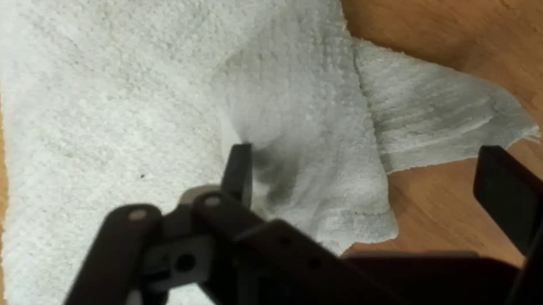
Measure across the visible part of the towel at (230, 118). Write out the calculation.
Physical size ≈ 22.1 cm
Edge pixels: (4, 140), (506, 92)
Size in pixels = √((506 − 4)² + (140 − 92)²) = 504 px
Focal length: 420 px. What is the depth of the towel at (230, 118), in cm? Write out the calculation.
Depth = focal length × physical size / size in pixels = 420 × 22.1 / 504 = 18.4 cm
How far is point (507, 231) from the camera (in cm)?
13.8
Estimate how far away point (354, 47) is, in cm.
18.1
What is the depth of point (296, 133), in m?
0.17
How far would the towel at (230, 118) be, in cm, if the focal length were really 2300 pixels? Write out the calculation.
Depth = focal length × physical size / size in pixels = 2300 × 22.1 / 504 = 100.9 cm
